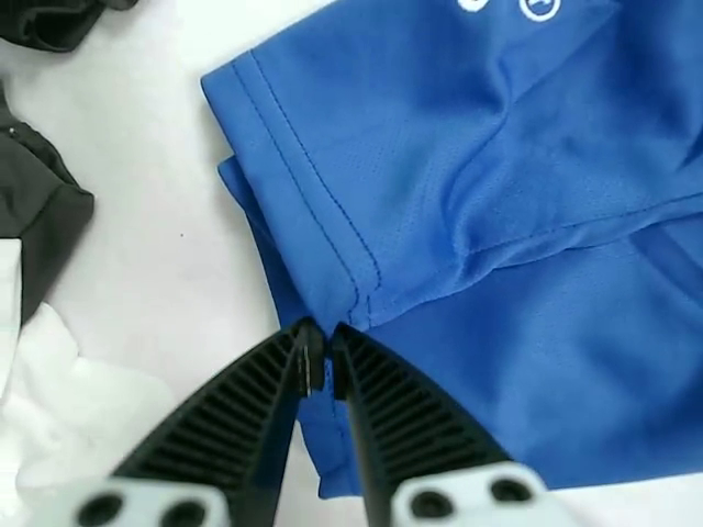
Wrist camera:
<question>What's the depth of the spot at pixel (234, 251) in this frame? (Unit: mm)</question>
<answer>Approximately 184 mm.</answer>
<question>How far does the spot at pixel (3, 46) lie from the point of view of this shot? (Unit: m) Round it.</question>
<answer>Roughly 0.19 m from the viewpoint.</answer>
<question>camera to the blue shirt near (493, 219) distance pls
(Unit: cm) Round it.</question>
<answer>It's roughly 16 cm from the lens.</answer>
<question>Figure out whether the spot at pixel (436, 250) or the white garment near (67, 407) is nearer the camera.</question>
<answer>I'd say the spot at pixel (436, 250).</answer>
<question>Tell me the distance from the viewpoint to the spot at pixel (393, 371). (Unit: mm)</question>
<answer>Looks like 108 mm.</answer>
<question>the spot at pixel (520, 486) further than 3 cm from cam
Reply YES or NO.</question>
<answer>YES</answer>
